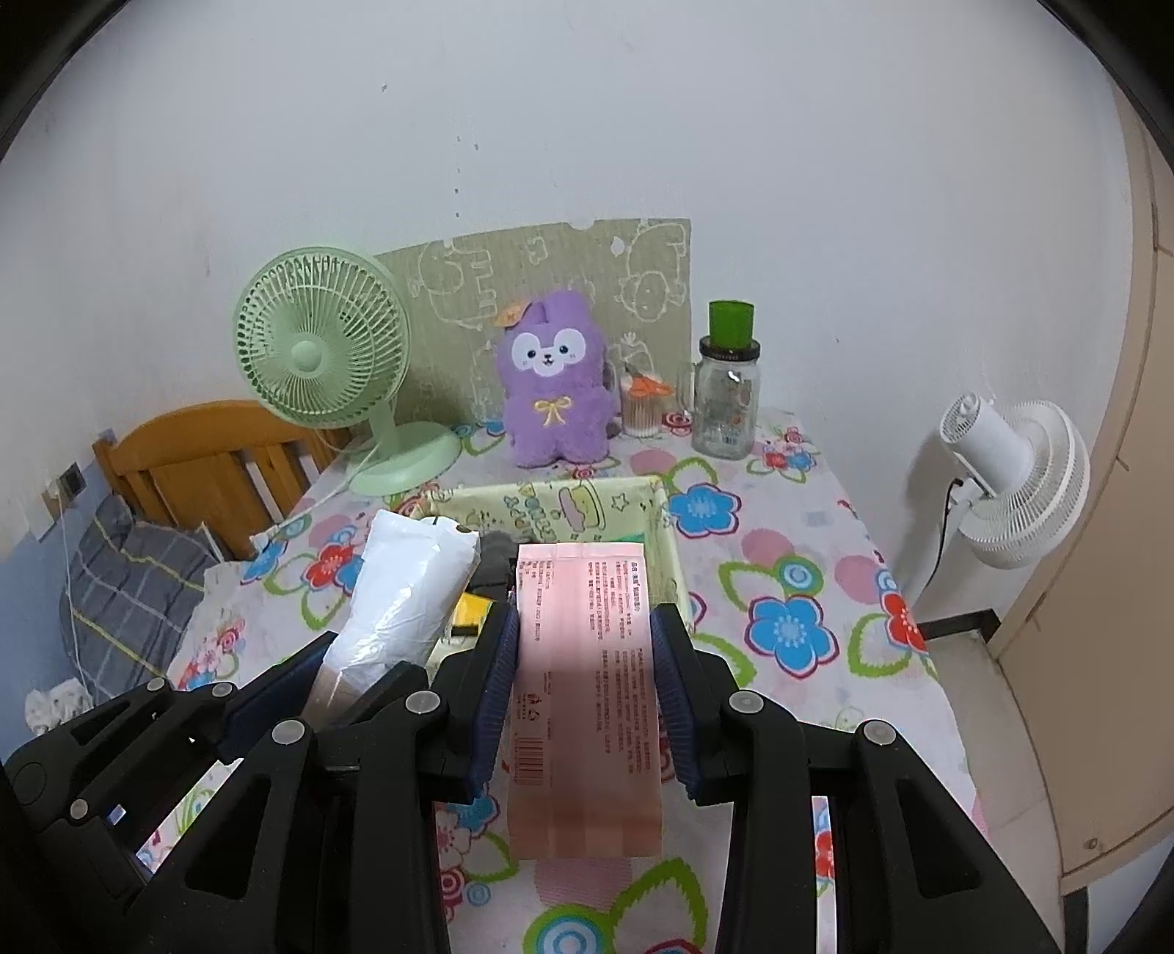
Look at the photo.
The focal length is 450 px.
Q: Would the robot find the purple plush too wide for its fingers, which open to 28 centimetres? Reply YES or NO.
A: NO
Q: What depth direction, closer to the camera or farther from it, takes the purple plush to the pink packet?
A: closer
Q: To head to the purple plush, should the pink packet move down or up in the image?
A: up
